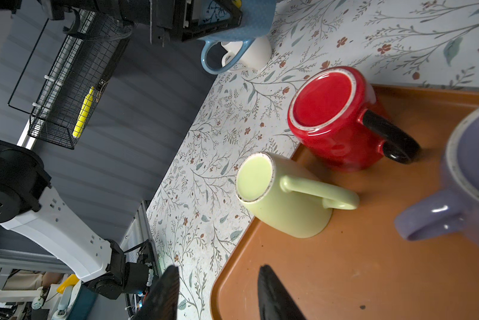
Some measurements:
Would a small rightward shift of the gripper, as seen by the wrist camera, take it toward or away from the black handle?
Toward.
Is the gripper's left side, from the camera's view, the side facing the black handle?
No.
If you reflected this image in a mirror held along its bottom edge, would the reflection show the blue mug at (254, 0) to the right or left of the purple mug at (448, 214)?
Left.
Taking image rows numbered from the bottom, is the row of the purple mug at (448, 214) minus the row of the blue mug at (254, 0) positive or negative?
Negative.
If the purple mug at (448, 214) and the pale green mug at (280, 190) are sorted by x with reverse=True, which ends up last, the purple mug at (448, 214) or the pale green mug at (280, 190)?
The pale green mug.
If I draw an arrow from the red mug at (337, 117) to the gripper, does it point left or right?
Left.
